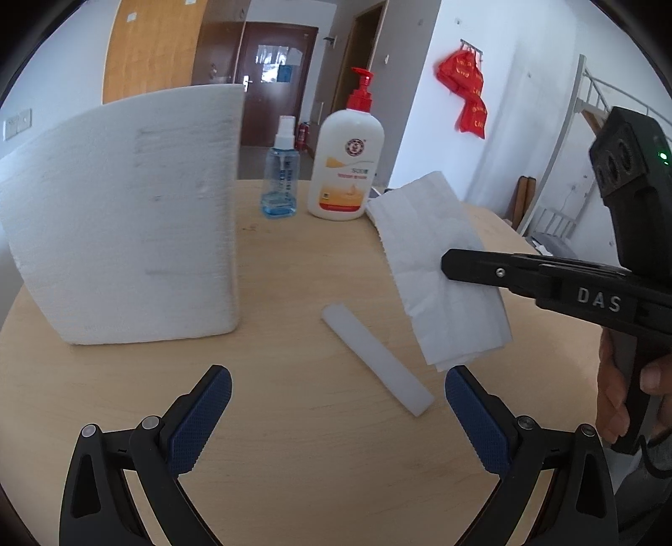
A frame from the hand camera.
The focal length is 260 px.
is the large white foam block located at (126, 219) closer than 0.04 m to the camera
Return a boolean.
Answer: false
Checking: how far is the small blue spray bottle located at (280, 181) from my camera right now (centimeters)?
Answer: 28.2
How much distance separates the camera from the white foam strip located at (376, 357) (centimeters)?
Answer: 18.9
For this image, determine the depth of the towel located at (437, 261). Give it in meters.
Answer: 0.150
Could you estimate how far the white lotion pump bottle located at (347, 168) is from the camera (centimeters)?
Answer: 28.2
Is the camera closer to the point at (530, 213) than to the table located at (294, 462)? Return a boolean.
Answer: false
